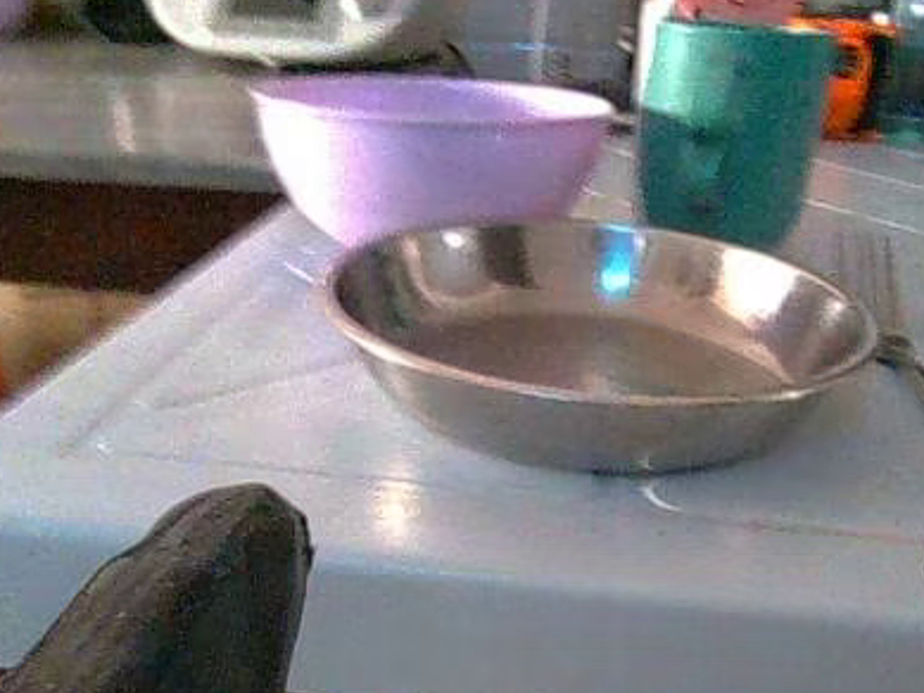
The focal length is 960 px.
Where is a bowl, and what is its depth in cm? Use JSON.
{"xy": [381, 155], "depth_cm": 32.1}
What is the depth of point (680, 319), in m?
0.314
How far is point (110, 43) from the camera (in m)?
1.025
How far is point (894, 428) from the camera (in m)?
0.267
